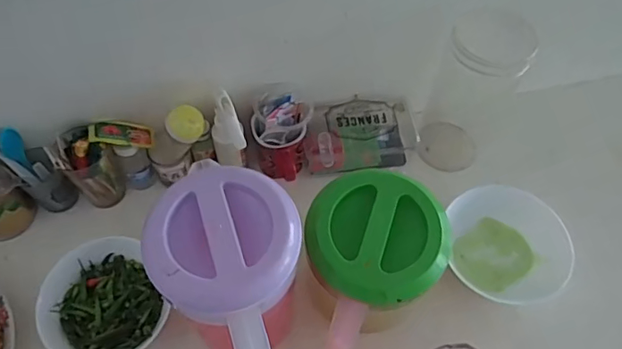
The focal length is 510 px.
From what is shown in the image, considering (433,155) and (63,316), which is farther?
(433,155)

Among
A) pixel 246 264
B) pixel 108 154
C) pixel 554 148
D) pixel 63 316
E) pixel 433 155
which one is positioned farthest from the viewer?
pixel 554 148

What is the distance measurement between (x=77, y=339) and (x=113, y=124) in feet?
0.811

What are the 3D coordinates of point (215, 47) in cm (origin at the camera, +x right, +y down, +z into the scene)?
(-13.9, -18.5, 73.9)

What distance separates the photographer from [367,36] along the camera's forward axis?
710 mm

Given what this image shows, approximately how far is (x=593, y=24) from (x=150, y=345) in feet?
2.832

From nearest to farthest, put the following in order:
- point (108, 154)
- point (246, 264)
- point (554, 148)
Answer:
1. point (246, 264)
2. point (108, 154)
3. point (554, 148)

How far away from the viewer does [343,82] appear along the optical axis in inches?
29.17

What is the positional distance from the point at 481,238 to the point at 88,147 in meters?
0.483

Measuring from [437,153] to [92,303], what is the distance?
48.2cm

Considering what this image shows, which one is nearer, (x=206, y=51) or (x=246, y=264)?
(x=246, y=264)

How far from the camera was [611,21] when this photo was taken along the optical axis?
0.879 m

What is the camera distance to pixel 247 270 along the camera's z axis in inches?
15.47

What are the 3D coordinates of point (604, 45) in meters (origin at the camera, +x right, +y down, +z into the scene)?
(0.497, -0.220, 0.899)

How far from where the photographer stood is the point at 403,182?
1.698ft

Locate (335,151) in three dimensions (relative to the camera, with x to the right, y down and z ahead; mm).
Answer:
(32, -31, 693)

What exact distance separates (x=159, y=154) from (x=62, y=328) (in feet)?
0.739

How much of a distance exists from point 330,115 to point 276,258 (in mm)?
302

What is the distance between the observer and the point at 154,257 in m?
0.393

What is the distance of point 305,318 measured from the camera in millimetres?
597

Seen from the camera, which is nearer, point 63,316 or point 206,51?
point 63,316

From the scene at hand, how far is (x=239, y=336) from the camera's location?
1.278 feet

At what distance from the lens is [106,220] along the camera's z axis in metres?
0.667
